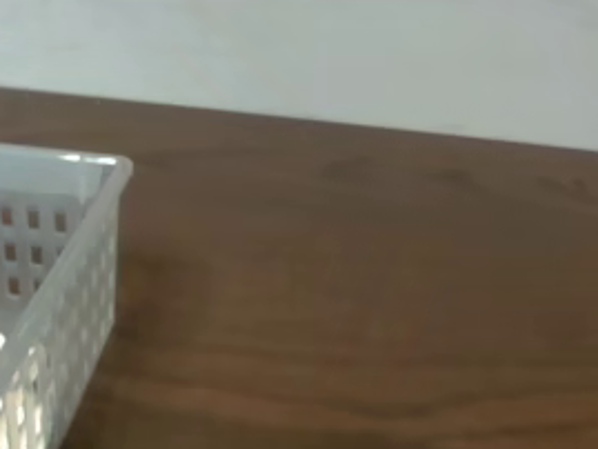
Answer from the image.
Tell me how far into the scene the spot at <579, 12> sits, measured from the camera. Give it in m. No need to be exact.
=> 0.56 m
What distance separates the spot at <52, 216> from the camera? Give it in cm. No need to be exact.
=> 35 cm
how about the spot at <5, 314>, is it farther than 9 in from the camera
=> yep
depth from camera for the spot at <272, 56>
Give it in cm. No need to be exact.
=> 60 cm
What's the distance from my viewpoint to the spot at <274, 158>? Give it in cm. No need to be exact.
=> 56 cm
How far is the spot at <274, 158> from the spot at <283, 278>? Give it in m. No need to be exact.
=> 0.16 m
